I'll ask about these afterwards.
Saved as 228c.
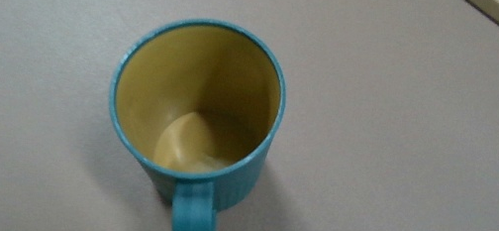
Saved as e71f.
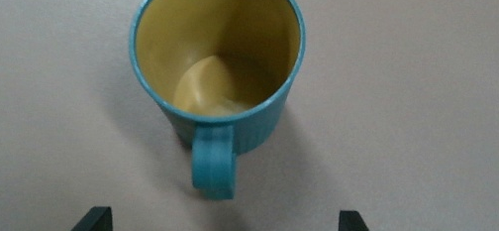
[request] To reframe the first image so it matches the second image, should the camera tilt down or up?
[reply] down
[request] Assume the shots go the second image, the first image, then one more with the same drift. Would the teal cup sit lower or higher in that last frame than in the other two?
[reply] lower
